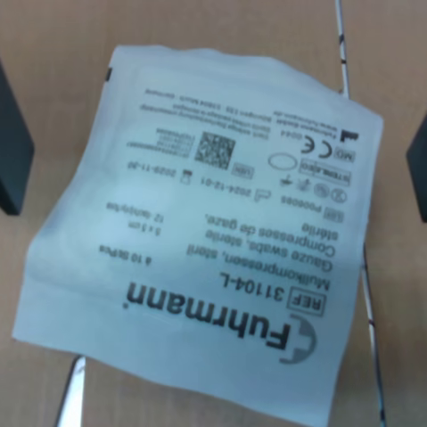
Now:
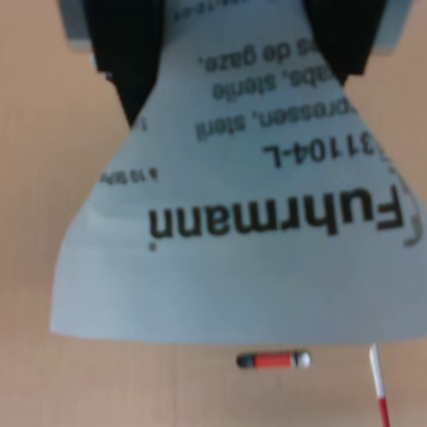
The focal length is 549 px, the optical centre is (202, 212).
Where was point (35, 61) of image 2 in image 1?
out of view
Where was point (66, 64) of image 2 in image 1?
out of view
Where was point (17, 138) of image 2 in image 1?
out of view
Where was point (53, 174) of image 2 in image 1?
out of view
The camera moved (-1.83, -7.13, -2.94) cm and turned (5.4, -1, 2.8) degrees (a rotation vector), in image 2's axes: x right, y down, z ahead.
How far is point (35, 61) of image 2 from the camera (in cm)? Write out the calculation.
Same point in image 1: out of view, so can't triangulate
Estimated depth ~ 27.2 cm
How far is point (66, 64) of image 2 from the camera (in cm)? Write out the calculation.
Same point in image 1: out of view, so can't triangulate
Estimated depth ~ 26.9 cm
